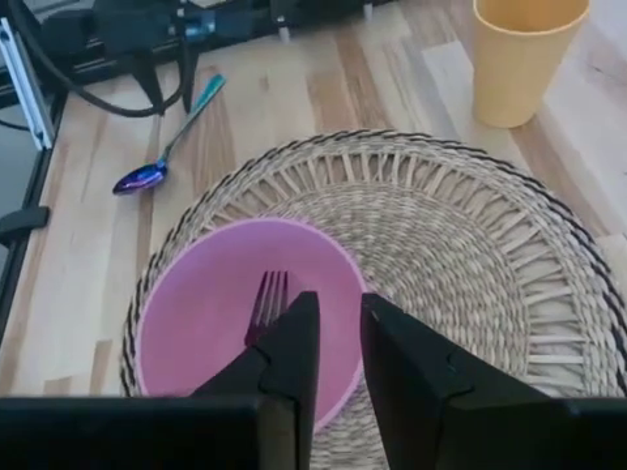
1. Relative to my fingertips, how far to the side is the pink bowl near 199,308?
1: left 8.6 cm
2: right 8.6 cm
1: left 8.6 cm
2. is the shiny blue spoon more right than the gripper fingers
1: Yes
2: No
2: No
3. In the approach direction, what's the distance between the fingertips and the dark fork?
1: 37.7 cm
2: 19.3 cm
2: 19.3 cm
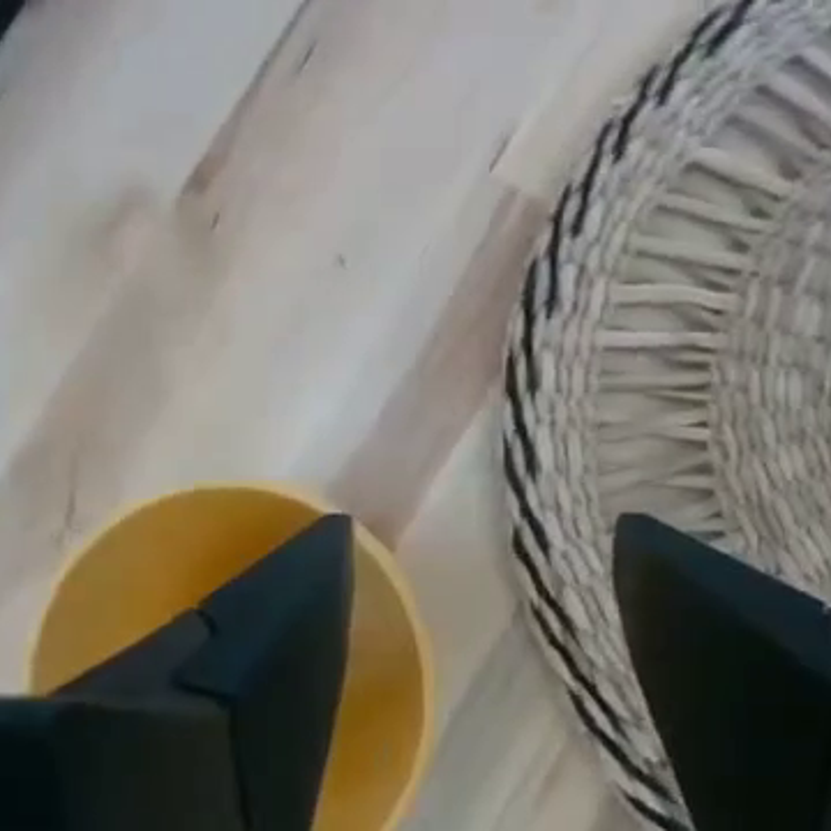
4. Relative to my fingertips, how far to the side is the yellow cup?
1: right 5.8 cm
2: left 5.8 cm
2: left 5.8 cm
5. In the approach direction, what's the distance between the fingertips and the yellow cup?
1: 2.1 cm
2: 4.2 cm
2: 4.2 cm
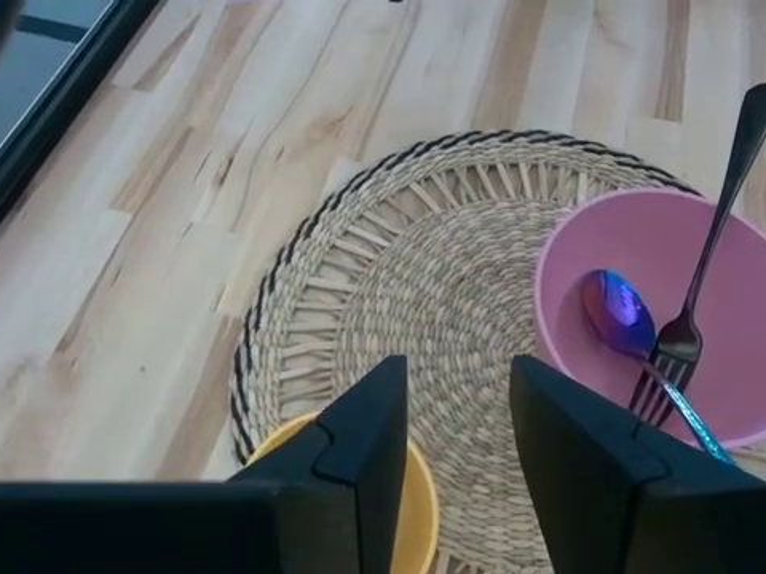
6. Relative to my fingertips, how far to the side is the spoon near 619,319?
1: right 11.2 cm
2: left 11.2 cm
1: right 11.2 cm
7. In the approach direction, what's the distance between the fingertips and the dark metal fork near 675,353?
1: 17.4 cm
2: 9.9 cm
1: 17.4 cm
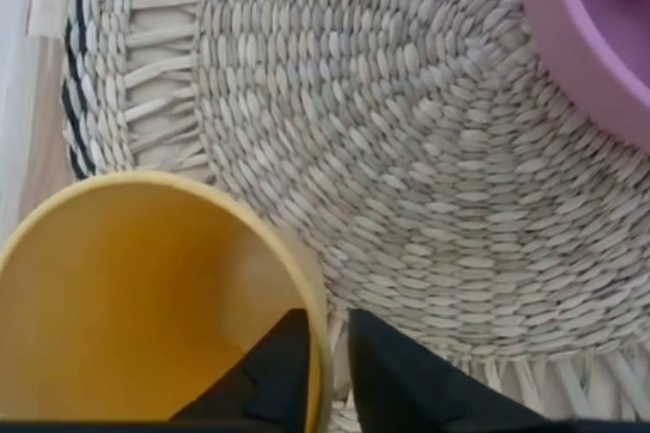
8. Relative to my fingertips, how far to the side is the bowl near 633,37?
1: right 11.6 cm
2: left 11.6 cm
1: right 11.6 cm
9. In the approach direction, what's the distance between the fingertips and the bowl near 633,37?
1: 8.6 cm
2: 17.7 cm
1: 8.6 cm
